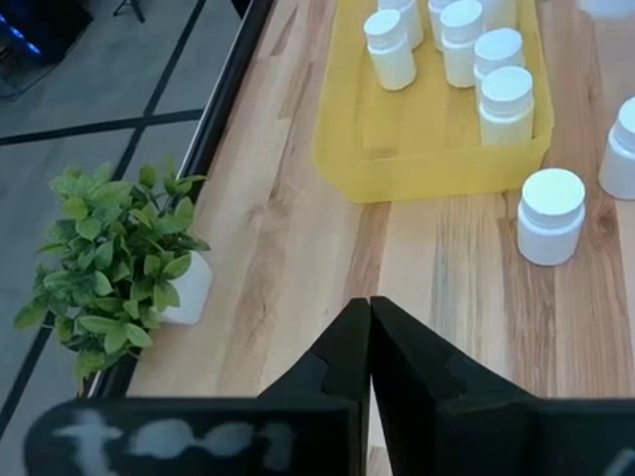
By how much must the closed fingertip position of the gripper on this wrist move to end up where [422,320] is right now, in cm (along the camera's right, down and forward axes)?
(6.6, 4.3, 21.5)

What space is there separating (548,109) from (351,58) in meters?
0.230

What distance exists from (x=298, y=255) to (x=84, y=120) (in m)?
2.508

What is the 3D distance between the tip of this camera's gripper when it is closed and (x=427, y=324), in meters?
0.228

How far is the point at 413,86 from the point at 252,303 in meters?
0.275

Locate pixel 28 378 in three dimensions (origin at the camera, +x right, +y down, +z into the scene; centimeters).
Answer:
(-108.2, 52.8, 162.7)

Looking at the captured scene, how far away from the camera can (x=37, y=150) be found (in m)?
2.472

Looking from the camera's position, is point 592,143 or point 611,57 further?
point 611,57

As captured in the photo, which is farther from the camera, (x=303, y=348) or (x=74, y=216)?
(x=303, y=348)

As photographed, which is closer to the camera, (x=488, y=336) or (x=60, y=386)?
(x=488, y=336)

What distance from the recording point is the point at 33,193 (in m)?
2.265

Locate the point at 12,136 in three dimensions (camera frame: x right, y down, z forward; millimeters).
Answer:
(-1866, -620, 2678)

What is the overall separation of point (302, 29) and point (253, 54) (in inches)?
2.92

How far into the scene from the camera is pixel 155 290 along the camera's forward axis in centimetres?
32.0

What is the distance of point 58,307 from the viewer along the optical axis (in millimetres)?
306

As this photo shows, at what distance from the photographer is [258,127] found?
0.508 metres

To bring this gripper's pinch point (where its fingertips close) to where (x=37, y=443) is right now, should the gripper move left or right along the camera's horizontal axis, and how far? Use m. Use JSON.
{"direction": "left", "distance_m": 0.037}

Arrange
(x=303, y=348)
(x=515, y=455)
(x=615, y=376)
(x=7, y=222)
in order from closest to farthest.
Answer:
(x=515, y=455) < (x=615, y=376) < (x=303, y=348) < (x=7, y=222)

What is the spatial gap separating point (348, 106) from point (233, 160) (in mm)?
148

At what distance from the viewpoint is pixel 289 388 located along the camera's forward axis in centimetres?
6.0

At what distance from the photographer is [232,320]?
1.285ft

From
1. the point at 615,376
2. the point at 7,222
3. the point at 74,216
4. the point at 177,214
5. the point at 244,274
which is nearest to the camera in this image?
the point at 615,376

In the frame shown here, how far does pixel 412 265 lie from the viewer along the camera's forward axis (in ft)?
1.147

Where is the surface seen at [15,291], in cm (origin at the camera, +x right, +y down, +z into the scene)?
(-132.7, 23.6, 191.5)

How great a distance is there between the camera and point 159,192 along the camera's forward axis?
0.373 meters

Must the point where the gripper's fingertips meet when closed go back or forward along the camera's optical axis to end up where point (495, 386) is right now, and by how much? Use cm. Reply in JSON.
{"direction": "back", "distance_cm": 4.9}

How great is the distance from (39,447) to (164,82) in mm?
2558
